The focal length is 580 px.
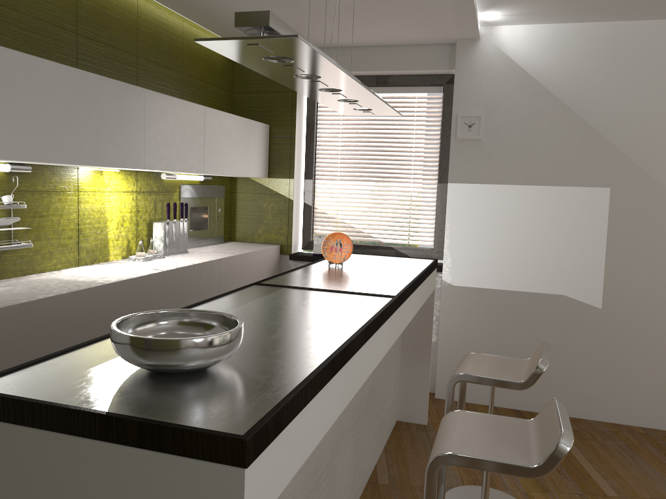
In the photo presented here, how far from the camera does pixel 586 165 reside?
3.97m

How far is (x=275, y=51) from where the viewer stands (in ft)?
5.81

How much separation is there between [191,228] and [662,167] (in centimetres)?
329

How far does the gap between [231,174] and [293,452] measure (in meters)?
3.09

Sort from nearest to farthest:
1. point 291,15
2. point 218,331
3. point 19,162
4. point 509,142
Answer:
1. point 218,331
2. point 19,162
3. point 291,15
4. point 509,142

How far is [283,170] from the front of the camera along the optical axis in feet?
15.5

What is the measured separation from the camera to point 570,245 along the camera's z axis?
405 cm

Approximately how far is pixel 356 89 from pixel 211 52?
2379mm

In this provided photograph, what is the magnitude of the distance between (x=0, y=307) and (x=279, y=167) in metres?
2.85

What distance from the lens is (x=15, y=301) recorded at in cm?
225

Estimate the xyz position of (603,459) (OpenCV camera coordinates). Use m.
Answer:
(1.65, 1.28, 3.51)

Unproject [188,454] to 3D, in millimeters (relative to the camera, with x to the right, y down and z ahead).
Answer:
(-259, 369, 1038)

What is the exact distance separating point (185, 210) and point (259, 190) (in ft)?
3.30

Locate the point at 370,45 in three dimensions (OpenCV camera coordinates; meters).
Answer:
(0.29, -1.57, 4.43)

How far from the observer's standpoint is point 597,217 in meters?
3.98

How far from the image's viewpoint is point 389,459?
3.39 meters

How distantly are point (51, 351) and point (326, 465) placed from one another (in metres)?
1.23

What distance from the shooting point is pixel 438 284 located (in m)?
4.45

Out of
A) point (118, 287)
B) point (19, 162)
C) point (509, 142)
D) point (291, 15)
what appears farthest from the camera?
point (509, 142)

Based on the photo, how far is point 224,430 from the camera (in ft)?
3.43

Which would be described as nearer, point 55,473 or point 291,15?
point 55,473

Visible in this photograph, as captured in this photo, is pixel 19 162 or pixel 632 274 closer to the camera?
pixel 19 162

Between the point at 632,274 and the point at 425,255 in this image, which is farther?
the point at 425,255
